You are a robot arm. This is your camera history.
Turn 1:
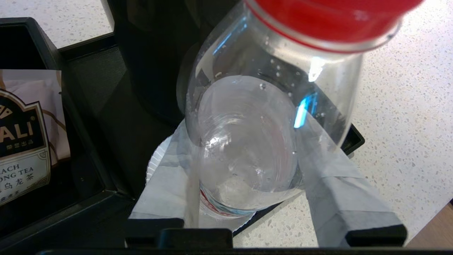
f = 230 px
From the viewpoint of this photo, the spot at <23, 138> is 5.6 inches away.
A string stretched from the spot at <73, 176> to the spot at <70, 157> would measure 0.7 inches.
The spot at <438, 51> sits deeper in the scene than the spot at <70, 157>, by 7.3 inches.
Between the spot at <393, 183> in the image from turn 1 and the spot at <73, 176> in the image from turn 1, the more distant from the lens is the spot at <393, 183> in the image from turn 1.
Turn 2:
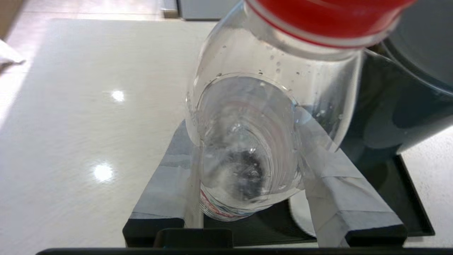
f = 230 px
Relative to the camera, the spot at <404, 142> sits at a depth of 11.0 inches.
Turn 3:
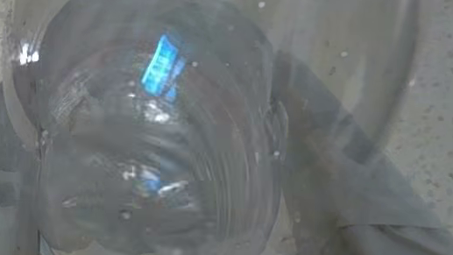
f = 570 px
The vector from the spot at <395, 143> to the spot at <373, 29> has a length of 2.6 inches.
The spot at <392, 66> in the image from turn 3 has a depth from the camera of 11.4 inches.
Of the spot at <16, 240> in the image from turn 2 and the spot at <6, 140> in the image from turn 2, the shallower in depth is the spot at <16, 240> in the image from turn 2.
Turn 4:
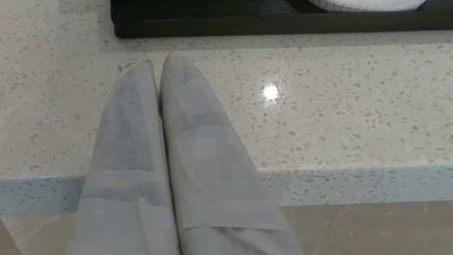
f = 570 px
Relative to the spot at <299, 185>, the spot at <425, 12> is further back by 2.9 inches.
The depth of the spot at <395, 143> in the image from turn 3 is 10.3 inches.
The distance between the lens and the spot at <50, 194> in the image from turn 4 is 12.0 inches.
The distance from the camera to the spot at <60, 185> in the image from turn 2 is 14.4 inches.
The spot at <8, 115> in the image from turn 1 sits 5.3 inches from the camera.
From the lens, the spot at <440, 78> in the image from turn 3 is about 11.0 inches away.
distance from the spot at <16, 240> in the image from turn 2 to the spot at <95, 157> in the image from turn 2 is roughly 6.0 inches
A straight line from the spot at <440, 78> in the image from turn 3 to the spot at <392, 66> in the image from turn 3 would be 0.8 inches long.
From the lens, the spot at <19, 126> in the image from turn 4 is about 12.3 inches away.
